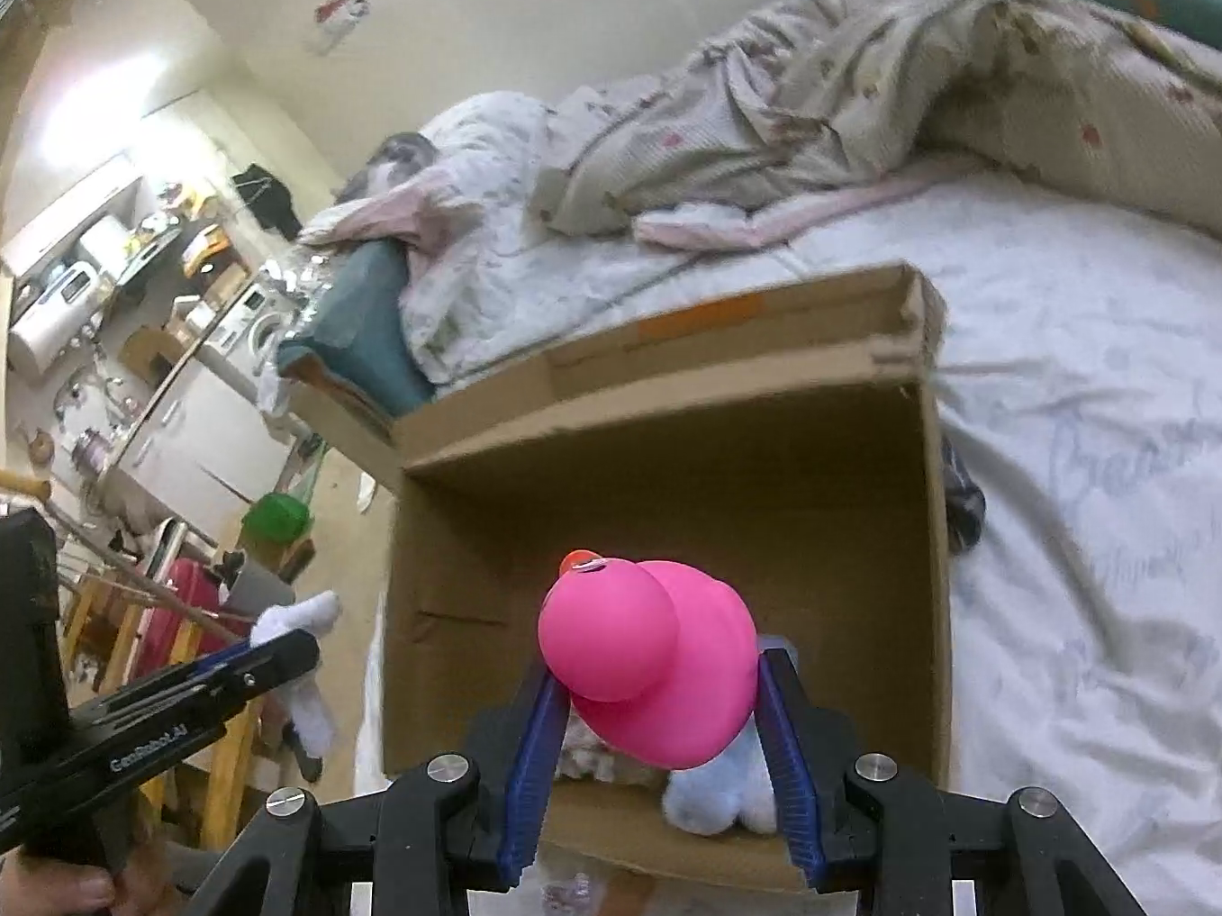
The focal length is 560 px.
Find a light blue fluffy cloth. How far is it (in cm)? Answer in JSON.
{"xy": [725, 792], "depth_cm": 20.9}
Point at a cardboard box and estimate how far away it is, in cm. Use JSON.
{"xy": [750, 439], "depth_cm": 24.0}
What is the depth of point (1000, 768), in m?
0.210
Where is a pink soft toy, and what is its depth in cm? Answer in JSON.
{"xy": [650, 646], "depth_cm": 10.3}
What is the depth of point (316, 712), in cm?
19.9
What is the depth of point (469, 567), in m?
0.341
